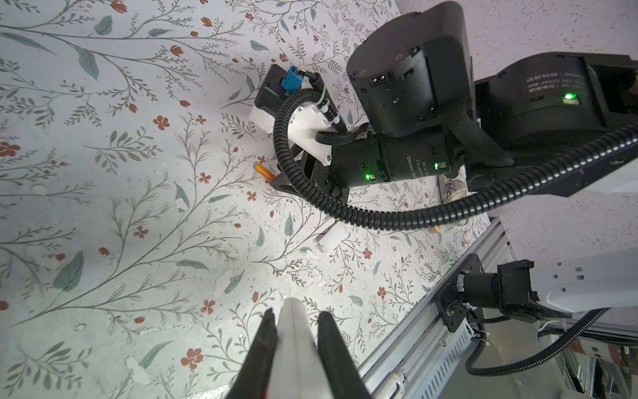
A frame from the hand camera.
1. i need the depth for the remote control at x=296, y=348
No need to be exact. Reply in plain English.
The remote control at x=296, y=348 appears at a camera distance of 3 inches.
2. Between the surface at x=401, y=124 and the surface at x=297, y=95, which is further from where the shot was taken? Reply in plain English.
Comparing the surface at x=297, y=95 with the surface at x=401, y=124, the object at greater depth is the surface at x=297, y=95.
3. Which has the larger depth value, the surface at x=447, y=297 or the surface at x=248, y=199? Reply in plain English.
In terms of distance to the camera, between the surface at x=447, y=297 and the surface at x=248, y=199 the larger belongs to the surface at x=447, y=297.
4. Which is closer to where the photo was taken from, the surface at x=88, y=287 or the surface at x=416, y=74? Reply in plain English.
Weighing the surface at x=88, y=287 against the surface at x=416, y=74 for camera distance, the nearer is the surface at x=416, y=74.
